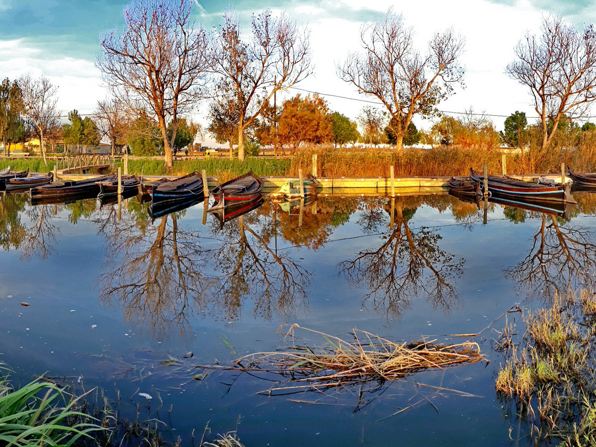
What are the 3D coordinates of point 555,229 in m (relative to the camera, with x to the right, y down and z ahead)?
(7.33, 0.16, 16.61)

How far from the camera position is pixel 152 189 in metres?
22.4

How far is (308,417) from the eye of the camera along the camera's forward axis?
5.21 m

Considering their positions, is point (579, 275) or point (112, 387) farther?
point (579, 275)

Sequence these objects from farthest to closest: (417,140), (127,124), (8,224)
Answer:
(417,140)
(127,124)
(8,224)

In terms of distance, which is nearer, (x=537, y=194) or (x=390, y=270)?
(x=390, y=270)

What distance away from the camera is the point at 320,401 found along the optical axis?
550 cm

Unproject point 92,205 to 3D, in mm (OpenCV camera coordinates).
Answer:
(-8375, -734, 23885)

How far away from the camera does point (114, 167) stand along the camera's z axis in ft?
144

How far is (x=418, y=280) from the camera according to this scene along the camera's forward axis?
1036 centimetres

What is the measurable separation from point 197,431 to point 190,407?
0.46 meters

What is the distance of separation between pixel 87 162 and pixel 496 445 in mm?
42296

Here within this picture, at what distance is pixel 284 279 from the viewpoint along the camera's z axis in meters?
10.4

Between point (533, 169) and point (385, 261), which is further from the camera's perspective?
point (533, 169)

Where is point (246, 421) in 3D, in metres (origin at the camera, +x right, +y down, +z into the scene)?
(-0.46, 1.75, 5.14)

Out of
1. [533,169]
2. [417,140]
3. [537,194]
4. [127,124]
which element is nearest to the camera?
[537,194]

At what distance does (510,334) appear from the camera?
724 centimetres

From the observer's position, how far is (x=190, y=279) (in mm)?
10502

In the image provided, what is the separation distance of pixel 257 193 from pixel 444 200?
27.1 feet

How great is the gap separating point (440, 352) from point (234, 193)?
668 inches

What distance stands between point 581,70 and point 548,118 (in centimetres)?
410

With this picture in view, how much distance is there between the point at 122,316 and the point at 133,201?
59.9 ft

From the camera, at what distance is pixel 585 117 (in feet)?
146
